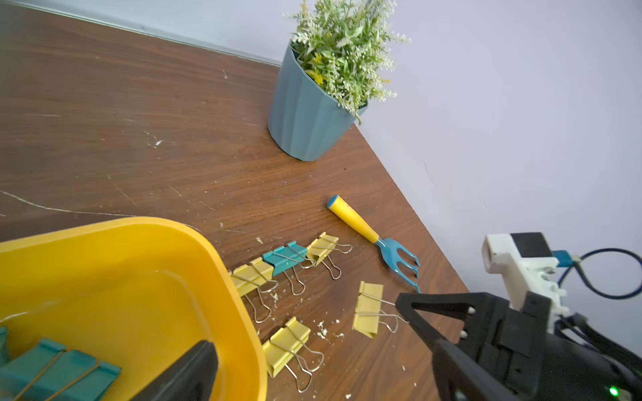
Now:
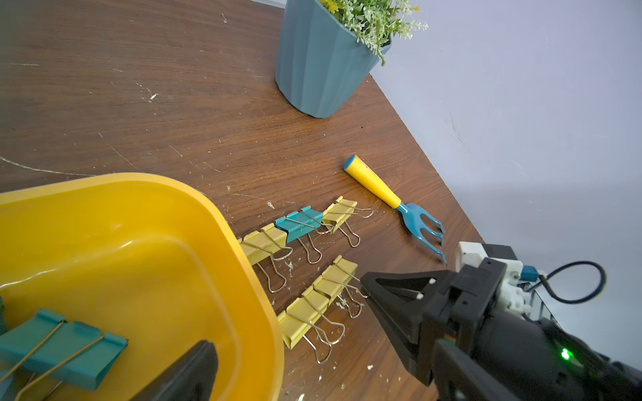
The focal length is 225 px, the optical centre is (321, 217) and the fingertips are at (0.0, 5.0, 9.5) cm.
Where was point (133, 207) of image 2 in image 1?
[137, 245]
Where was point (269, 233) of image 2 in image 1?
[257, 266]
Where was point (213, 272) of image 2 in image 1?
[204, 304]
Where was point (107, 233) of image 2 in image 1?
[109, 268]
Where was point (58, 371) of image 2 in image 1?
[57, 398]
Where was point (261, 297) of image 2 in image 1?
[248, 326]
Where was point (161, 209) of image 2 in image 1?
[161, 246]
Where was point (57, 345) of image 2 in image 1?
[57, 373]
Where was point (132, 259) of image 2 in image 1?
[129, 292]
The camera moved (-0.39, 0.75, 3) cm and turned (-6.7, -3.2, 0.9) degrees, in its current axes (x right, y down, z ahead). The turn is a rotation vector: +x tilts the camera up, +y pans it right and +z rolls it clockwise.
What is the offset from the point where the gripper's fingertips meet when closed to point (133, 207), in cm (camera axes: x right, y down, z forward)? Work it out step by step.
Match in image 1: (137, 245)
Lens distortion: small
Without the rotation = (137, 245) rotated by (6.7, 3.2, -0.9) degrees = (159, 221)
Disparity in x = 159 − 133 = 26 px
Pixels from centre = 159 − 321 = -162 px
Depth = (focal length × move right − pixels from centre × move ahead) ÷ disparity = (225 × (-0.39) − (-162) × 3) ÷ 26 = (-87.75 − (-486)) ÷ 26 = 398.25 ÷ 26 = 15.3 cm
Right of the camera = (x − centre x) × depth ÷ focal length = (133 − 321) × 15.3 ÷ 225 = -12.8 cm
Down from the camera = (y − centre y) × depth ÷ focal length = (207 − 217) × 15.3 ÷ 225 = -0.7 cm
From the fingertips = (right, down, depth) − fingertips = (-12.8, -0.7, 15.3) − (0.0, 5.0, 9.5) = (-12.8, -5.7, 5.8) cm
Between the fingers? no
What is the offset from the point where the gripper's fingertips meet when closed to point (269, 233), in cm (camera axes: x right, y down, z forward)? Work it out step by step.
Match in image 1: (257, 266)
Lens distortion: small
Without the rotation = (257, 266) rotated by (6.7, 3.2, -0.9) degrees = (272, 239)
Disparity in y = 239 − 233 = 6 px, too small to triangulate
Depth ≈ 22.6 cm
Right of the camera = (x − centre x) × depth ÷ focal length = (269 − 321) × 22.6 ÷ 225 = -5.2 cm
Down from the camera = (y − centre y) × depth ÷ focal length = (233 − 217) × 22.6 ÷ 225 = 1.6 cm
From the fingertips = (right, down, depth) − fingertips = (-5.2, 1.6, 22.6) − (0.0, 5.0, 9.5) = (-5.2, -3.4, 13.1) cm
Between the fingers? no
